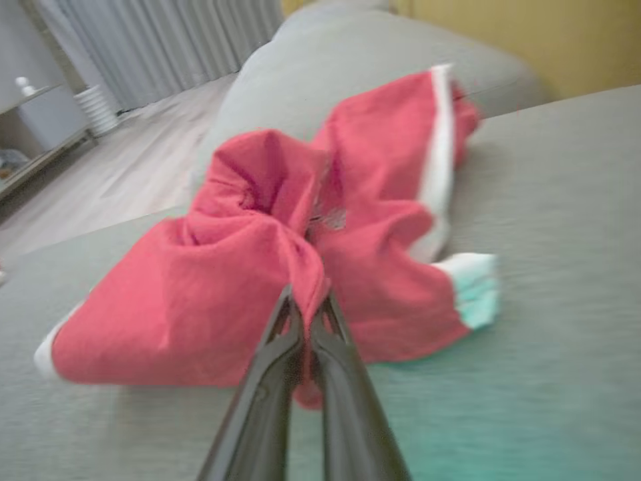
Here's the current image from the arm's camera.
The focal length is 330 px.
Which sits in front relative to the camera, the spot at column 177, row 164 or the spot at column 500, row 159?
the spot at column 500, row 159

Which sits in front relative to the camera, the spot at column 451, row 35 or the spot at column 1, row 402?
the spot at column 1, row 402

Which sits in front relative to the camera, the spot at column 559, row 396 or the spot at column 218, row 412?
the spot at column 559, row 396

What is the distance between the camera and the spot at column 638, row 106?
~10.0 inches

Distance, the spot at column 451, row 35 to the spot at column 177, row 164?
~54.7 inches

how far is the spot at column 559, row 396 from the spot at column 1, row 402 in real life
~11.0 inches

